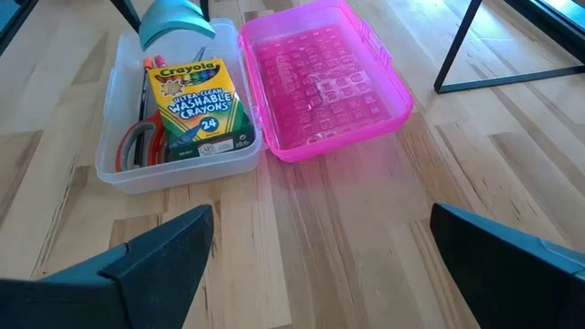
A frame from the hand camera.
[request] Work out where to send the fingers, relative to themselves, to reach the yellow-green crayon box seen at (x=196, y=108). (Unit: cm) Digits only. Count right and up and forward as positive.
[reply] (-10, 1, 16)
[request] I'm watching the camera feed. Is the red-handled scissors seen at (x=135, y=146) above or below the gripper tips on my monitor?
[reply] above
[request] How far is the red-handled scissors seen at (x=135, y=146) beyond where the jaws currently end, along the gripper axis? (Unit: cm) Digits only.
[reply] 17
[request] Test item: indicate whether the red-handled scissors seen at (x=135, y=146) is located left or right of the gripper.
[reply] left
